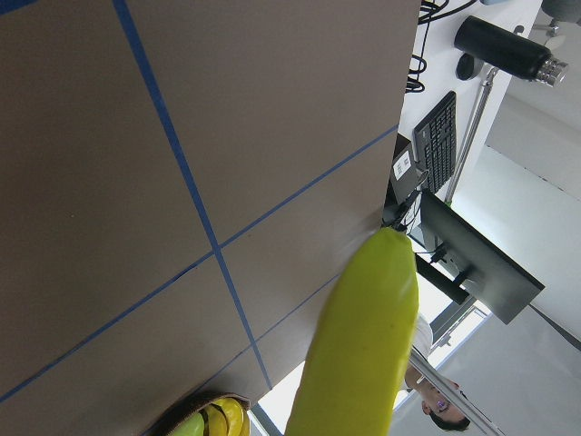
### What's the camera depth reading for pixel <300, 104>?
54.4 centimetres

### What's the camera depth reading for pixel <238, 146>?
51.6 centimetres

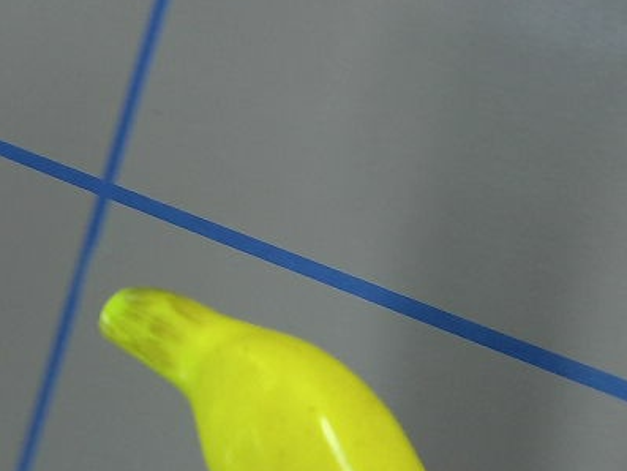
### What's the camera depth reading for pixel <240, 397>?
16.4 centimetres

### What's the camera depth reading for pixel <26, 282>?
46.9 centimetres

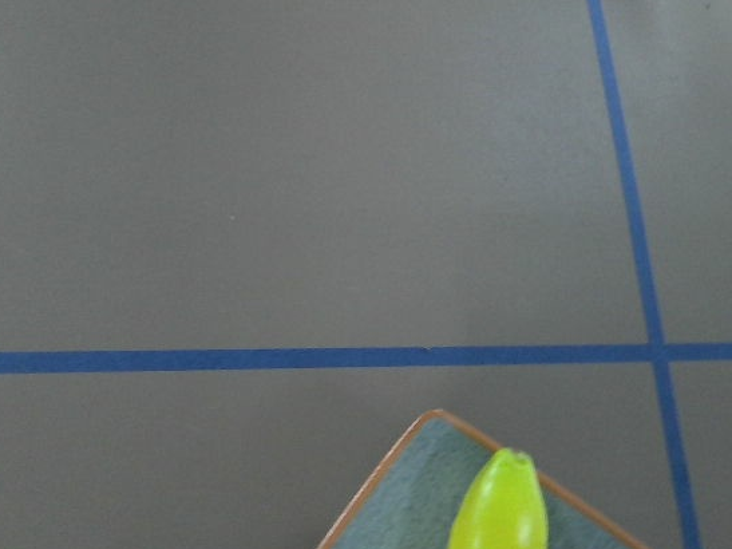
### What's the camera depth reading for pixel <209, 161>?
34.3 centimetres

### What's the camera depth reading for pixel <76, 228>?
32.1 centimetres

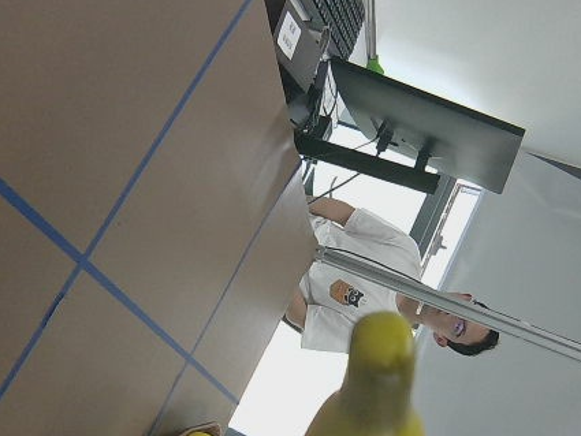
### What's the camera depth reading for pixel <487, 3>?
233.4 centimetres

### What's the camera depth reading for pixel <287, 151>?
106.8 centimetres

